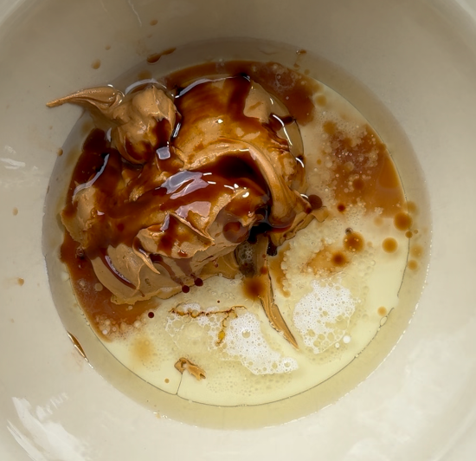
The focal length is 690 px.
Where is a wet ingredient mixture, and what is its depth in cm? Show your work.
Location: (234, 230)
Edge pixels: (62, 98), (369, 337)
Apparent span = √((369 − 62)² + (337 − 98)²) = 389 px
Actual span ≈ 13.3 cm
Depth = focal length × actual span ÷ apparent span = 690 × 13.3 ÷ 389 = 23.6 cm
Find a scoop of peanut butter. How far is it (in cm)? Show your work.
Location: (183, 185)
Edge pixels: (85, 249), (287, 114)
Apparent span = √((287 − 85)² + (249 − 114)²) = 243 px
Actual span ≈ 7.7 cm
Depth = focal length × actual span ÷ apparent span = 690 × 7.7 ÷ 243 = 21.9 cm
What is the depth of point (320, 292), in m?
0.237
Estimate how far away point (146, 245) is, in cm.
21.2
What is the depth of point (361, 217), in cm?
23.6
